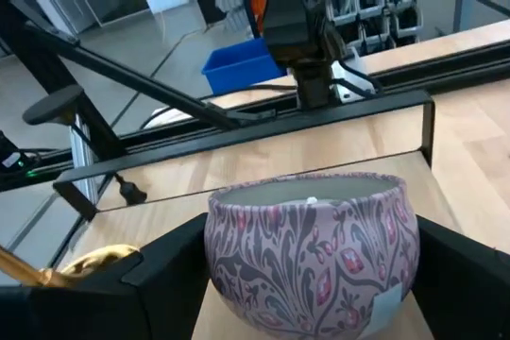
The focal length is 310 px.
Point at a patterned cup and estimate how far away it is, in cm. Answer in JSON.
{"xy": [313, 261], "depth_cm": 7.0}
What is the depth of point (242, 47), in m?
2.199
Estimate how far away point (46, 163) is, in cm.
59.1
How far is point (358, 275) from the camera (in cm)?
7.0
